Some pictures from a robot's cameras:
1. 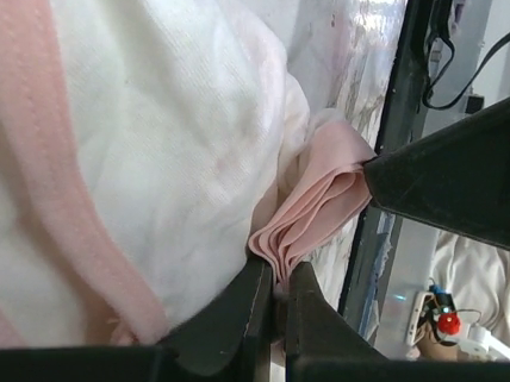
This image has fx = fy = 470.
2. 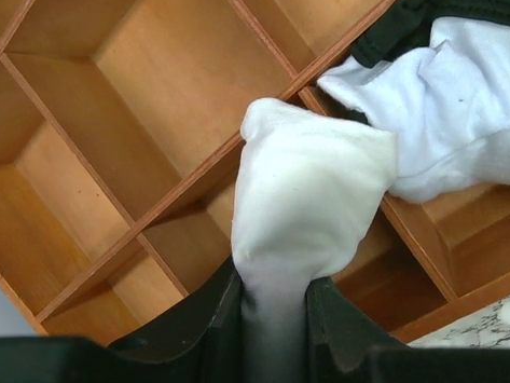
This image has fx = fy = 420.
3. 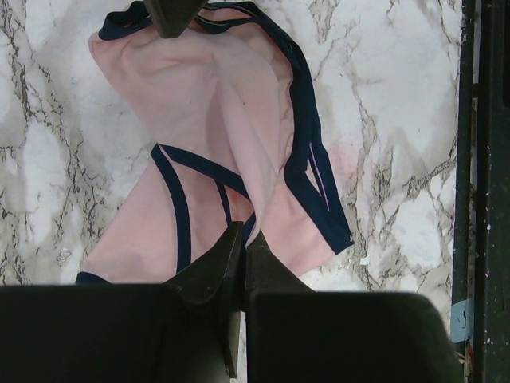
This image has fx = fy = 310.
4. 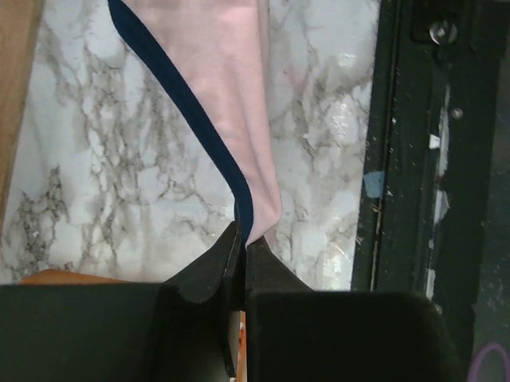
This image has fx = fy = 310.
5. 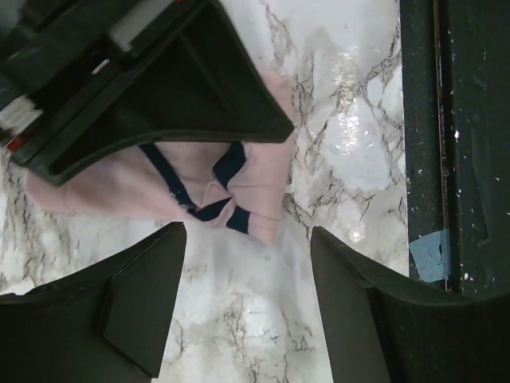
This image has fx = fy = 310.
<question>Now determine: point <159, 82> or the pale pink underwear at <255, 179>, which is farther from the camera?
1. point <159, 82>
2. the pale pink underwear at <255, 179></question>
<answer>2.</answer>
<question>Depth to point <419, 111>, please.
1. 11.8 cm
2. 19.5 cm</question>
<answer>2.</answer>
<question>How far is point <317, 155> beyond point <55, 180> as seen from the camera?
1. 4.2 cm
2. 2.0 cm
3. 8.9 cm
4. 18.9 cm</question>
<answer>3.</answer>
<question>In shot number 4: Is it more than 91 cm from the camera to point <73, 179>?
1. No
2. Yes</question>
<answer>1.</answer>
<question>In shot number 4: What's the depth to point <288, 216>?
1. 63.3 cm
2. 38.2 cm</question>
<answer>2.</answer>
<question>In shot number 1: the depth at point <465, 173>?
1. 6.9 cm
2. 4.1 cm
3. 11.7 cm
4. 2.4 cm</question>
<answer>3.</answer>
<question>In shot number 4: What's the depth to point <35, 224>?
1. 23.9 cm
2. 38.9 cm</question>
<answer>2.</answer>
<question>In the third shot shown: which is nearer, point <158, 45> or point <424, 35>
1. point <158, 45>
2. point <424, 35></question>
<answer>1.</answer>
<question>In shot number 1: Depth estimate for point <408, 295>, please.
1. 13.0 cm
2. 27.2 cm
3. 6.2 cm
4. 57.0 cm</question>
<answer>4.</answer>
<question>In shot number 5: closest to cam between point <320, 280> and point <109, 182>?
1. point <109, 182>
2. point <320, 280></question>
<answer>2.</answer>
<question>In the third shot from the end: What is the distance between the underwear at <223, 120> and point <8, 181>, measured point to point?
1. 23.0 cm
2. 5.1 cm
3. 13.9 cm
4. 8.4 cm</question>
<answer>3.</answer>
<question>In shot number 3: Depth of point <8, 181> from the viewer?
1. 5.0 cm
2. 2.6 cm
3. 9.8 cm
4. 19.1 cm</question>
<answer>4.</answer>
